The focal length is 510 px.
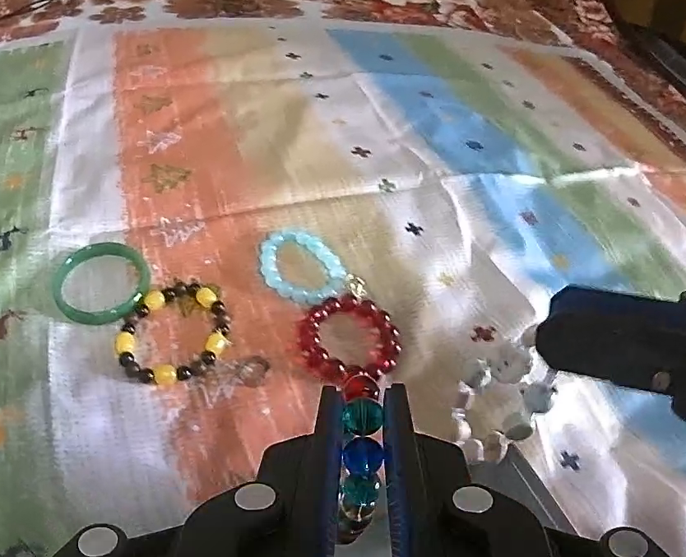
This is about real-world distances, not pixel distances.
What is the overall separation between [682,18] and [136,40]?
1173 mm

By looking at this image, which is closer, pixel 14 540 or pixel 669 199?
pixel 14 540

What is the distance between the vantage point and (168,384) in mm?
291

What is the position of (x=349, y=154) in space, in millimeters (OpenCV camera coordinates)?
(7, -122, 488)

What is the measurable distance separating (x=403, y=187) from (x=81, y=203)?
0.946 feet

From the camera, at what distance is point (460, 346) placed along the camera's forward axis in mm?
353

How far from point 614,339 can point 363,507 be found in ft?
0.262

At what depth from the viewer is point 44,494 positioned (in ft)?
0.722

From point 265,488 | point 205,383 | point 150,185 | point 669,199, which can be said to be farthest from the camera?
point 669,199

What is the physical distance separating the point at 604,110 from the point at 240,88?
61.7 centimetres

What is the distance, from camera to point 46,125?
441 mm

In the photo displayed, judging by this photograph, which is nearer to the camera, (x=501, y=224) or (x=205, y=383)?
(x=205, y=383)

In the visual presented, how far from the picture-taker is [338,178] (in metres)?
0.457

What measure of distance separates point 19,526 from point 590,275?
49.0cm

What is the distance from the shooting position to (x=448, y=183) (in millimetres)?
480

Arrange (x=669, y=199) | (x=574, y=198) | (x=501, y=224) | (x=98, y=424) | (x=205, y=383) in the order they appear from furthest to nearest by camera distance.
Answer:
(x=669, y=199) > (x=574, y=198) > (x=501, y=224) > (x=205, y=383) > (x=98, y=424)

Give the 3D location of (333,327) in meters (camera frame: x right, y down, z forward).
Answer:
(-0.007, 0.034, 0.347)

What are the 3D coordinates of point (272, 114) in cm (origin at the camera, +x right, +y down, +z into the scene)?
(-7.5, -17.4, 51.5)

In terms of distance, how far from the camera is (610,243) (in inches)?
18.89

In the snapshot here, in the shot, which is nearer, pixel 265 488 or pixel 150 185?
pixel 265 488

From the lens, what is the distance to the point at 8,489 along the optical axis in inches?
8.46

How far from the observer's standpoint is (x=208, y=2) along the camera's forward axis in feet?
2.370

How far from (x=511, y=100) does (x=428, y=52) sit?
15.9 centimetres
